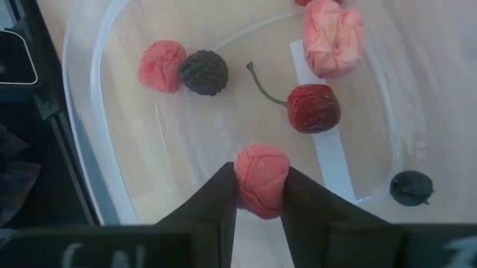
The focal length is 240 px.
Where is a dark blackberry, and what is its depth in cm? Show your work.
Pixel: (205, 71)
Edge pixels: (179, 72), (227, 72)
Size in the image = 227 - 179 = 48 px
Real size ≈ 2.3 cm
Distance = focal length · real size / size in the image = 240 · 2.3 / 48 = 11.5 cm
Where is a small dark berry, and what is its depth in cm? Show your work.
Pixel: (410, 187)
Edge pixels: (411, 170), (411, 206)
Size in the image = 206 - 170 = 36 px
Real size ≈ 1.6 cm
Distance = focal length · real size / size in the image = 240 · 1.6 / 36 = 10.7 cm
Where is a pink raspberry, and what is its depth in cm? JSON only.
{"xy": [261, 176], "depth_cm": 8.9}
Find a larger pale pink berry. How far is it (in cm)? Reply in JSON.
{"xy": [333, 36], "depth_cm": 8.9}
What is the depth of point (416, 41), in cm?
10.3
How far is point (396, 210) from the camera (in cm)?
11.5
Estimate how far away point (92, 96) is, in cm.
18.4
